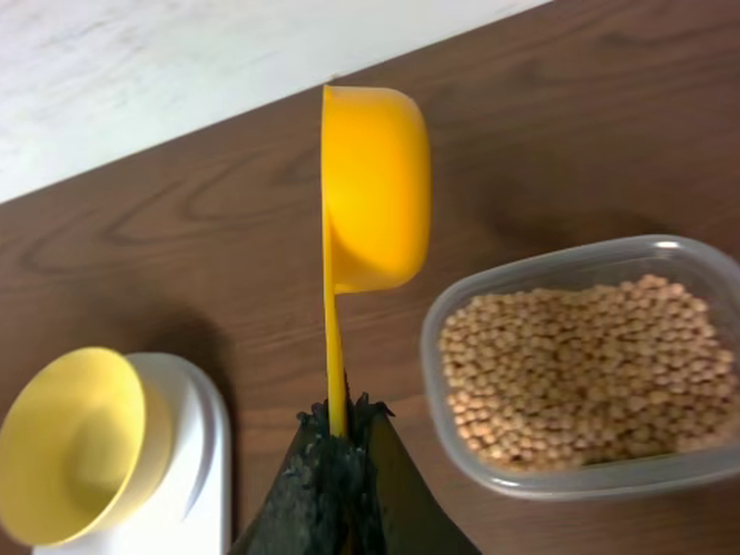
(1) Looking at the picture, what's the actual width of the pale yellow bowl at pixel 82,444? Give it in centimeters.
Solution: 11.8 centimeters
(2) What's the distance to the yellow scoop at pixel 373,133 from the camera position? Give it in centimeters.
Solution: 11.6 centimeters
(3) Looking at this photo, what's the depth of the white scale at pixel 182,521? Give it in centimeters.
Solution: 32.2 centimeters
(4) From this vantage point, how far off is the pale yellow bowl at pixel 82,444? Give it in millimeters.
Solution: 354 millimeters
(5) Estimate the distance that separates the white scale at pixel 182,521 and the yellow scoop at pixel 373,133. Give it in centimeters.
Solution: 30.1 centimeters
